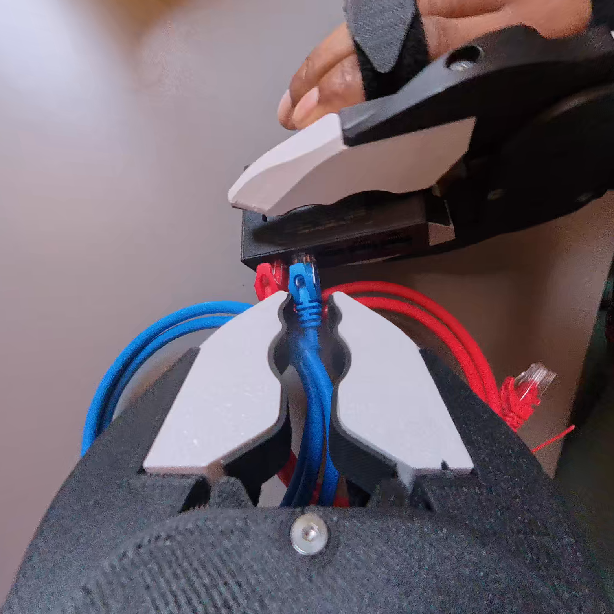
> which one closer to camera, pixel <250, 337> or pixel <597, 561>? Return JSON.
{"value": "pixel <250, 337>"}
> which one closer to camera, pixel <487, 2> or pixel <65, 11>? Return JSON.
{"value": "pixel <487, 2>"}
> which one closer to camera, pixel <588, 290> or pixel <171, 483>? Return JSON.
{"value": "pixel <171, 483>"}
